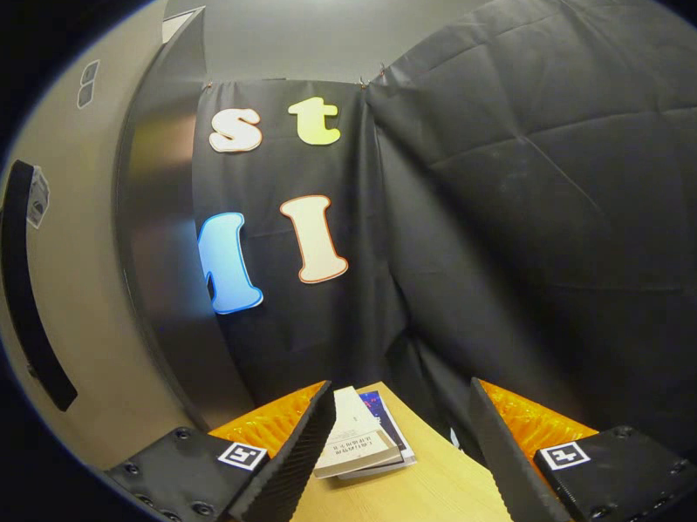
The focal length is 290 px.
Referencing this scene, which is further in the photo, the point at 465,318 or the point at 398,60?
the point at 398,60

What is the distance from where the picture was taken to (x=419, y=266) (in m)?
0.851

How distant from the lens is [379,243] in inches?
38.97

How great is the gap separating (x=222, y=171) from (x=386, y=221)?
0.606 metres

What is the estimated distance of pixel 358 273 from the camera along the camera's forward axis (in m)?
0.968

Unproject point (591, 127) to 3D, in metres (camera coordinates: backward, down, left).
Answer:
(-0.312, -0.300, -0.434)

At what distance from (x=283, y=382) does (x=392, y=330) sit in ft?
1.401

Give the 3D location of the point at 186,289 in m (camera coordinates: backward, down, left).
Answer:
(-0.425, 0.053, 0.287)

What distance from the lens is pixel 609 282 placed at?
1.168 feet

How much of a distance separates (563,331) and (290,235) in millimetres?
836

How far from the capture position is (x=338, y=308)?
912 mm

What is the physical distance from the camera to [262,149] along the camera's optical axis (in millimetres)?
886

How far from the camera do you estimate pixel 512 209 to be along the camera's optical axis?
1.764 feet

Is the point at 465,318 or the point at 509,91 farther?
the point at 465,318

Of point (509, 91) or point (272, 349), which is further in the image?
point (272, 349)

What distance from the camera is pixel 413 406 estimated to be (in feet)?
3.073

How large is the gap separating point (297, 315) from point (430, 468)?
615mm

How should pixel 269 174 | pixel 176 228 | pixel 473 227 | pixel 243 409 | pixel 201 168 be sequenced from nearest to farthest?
1. pixel 176 228
2. pixel 243 409
3. pixel 473 227
4. pixel 201 168
5. pixel 269 174

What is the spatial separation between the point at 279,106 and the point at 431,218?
0.786 meters

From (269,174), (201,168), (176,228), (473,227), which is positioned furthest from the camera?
(269,174)

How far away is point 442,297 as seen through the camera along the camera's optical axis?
2.574ft

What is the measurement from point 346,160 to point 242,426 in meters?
1.060

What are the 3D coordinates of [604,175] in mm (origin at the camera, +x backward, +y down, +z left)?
(-321, -188, -450)
